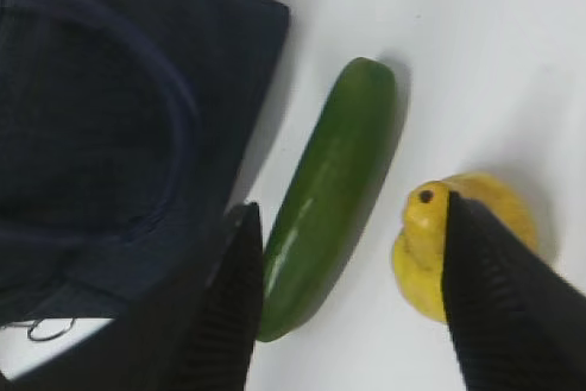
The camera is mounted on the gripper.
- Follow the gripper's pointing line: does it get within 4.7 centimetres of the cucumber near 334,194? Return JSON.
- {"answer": false}
